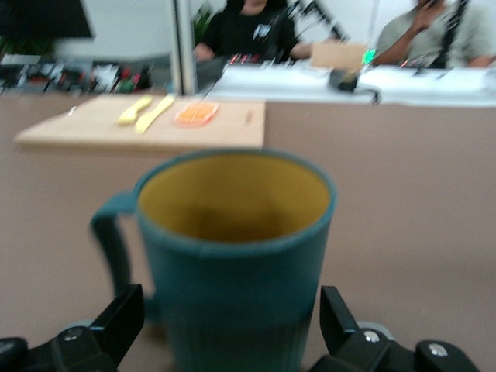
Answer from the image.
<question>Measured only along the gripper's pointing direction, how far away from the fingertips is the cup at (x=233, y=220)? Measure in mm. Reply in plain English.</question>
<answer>Depth-wise, along the approach, the cup at (x=233, y=220) lies in front of the fingers by 9 mm.</answer>
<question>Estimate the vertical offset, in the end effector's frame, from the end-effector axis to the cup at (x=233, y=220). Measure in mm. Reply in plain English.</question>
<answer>The gripper's vertical error to the cup at (x=233, y=220), expressed in its own frame, is 44 mm up.</answer>
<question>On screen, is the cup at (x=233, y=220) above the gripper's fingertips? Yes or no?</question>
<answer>Yes.</answer>
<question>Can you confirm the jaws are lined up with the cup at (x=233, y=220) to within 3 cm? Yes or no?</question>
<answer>No.</answer>
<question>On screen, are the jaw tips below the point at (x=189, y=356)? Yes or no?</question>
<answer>No.</answer>
